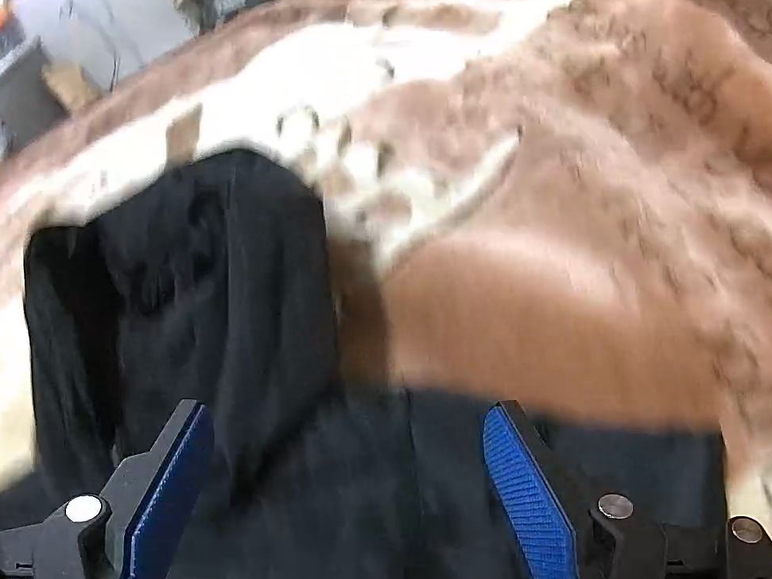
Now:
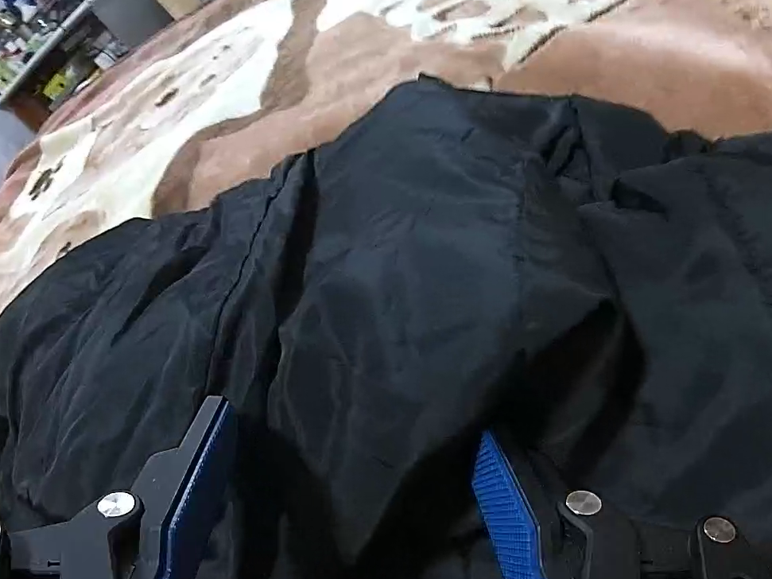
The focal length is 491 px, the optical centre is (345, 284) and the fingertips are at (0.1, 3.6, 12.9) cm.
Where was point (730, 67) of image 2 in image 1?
[594, 311]
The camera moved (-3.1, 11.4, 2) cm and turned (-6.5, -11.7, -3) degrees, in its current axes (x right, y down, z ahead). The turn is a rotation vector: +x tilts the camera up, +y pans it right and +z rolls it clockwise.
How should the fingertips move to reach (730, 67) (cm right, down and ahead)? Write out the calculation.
Match in image 1: (594, 311)
Lens distortion: too large to triangulate
Depth by eye ≈ 18.2 cm
Right of the camera ≈ 20.7 cm
Down from the camera ≈ -11.7 cm
Offset = (right, down, depth) − fingertips = (20.7, -11.7, 18.2) − (0.1, 3.6, 12.9) = (20.6, -15.3, 5.3) cm
Between the fingers? no
